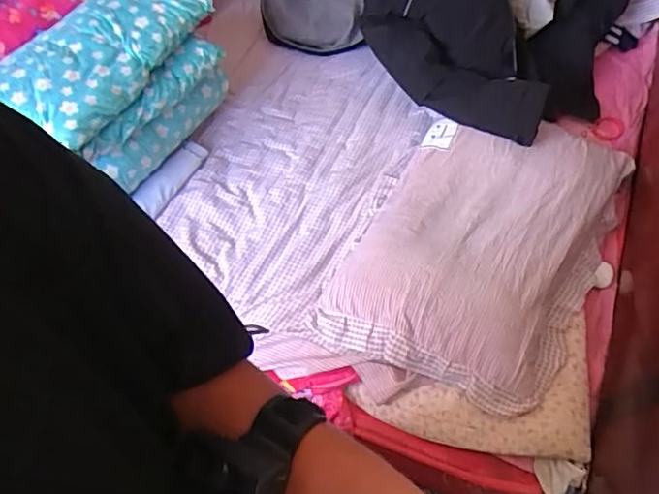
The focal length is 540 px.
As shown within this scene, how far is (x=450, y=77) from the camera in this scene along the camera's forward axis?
1216 mm

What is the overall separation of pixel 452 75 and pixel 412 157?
0.670 feet

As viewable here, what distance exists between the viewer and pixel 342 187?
119.9 cm

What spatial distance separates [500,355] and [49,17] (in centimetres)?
120.6

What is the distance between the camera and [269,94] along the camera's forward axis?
1.390 meters

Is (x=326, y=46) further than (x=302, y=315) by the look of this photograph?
Yes

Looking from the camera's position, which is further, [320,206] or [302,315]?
[320,206]

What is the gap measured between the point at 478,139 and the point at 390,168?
0.199 m

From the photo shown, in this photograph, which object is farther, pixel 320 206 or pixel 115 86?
pixel 320 206

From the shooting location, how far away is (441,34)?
1201 millimetres

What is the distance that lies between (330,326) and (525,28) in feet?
2.853

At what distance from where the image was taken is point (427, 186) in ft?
3.713

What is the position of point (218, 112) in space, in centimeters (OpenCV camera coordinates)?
(-27.9, -33.7, 135.7)

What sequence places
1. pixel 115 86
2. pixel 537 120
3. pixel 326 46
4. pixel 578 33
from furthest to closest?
pixel 326 46
pixel 578 33
pixel 537 120
pixel 115 86

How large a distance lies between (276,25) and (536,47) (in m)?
0.690

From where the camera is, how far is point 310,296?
105.1 centimetres

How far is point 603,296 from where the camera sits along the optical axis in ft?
3.408

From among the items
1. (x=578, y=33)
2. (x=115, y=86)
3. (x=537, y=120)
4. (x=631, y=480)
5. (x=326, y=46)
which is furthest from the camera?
(x=326, y=46)

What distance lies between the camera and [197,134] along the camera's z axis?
1.329m

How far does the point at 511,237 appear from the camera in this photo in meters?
1.013

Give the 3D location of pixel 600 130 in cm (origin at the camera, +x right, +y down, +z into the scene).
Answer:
(63.6, -27.4, 126.9)

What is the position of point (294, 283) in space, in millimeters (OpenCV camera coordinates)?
(-70, 72, 1070)

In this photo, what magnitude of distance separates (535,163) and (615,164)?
199 mm
